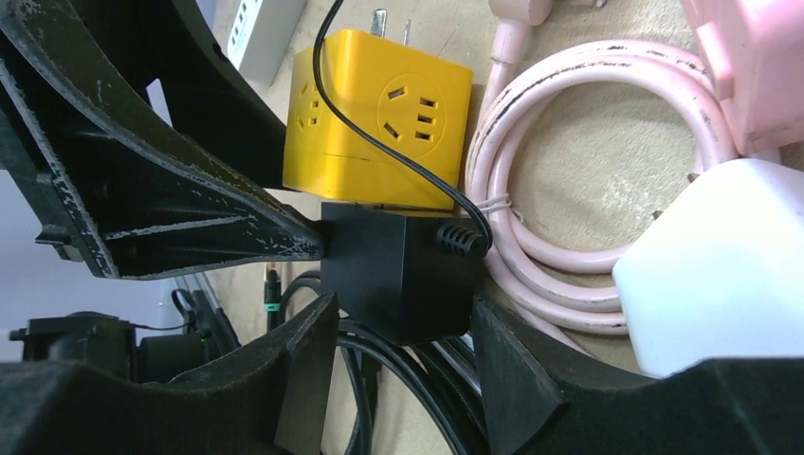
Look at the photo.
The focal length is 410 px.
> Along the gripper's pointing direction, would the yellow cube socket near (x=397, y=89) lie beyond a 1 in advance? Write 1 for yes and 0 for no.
1
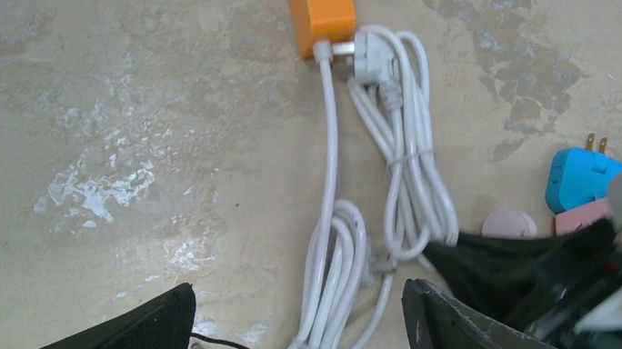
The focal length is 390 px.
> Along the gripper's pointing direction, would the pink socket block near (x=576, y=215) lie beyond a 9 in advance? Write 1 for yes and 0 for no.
0
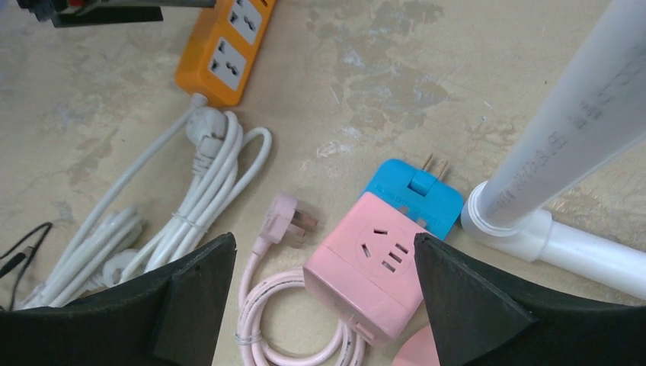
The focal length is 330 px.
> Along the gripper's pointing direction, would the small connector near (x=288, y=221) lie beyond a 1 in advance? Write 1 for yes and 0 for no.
1
